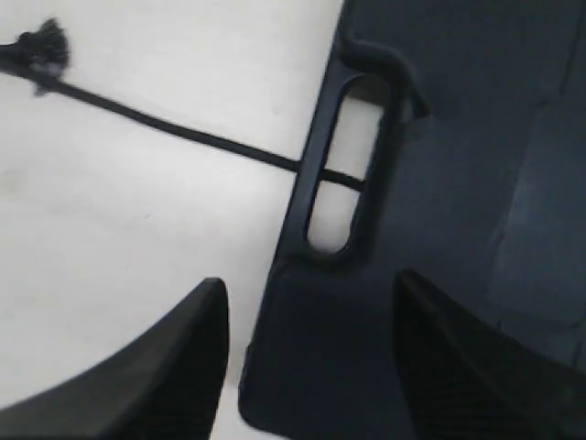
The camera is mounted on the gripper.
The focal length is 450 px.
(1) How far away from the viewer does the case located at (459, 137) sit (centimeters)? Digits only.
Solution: 21.3
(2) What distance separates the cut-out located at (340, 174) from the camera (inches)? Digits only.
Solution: 10.9
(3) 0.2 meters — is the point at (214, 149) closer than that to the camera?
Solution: no
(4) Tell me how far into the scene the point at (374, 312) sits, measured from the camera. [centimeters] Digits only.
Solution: 21.4
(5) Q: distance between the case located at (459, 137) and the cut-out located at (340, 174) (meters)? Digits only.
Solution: 0.081
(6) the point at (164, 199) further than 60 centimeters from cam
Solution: no
